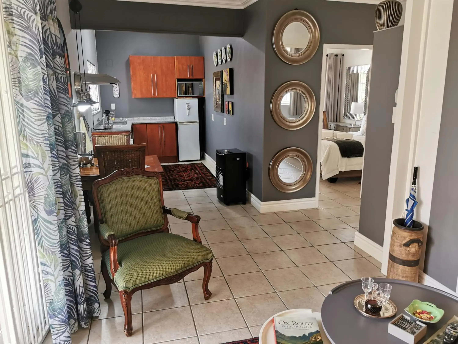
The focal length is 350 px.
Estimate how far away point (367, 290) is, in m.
1.702
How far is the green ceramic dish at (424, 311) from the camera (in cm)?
159.1
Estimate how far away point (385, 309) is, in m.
1.631
